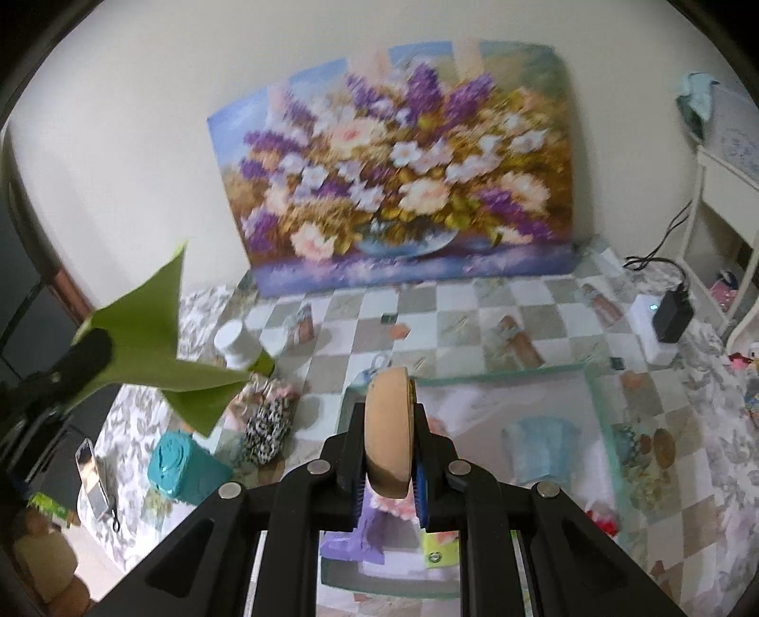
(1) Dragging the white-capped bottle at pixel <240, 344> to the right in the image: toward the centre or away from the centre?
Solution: Toward the centre.
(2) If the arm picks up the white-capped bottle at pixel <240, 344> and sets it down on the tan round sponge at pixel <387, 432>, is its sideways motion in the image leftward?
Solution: No.
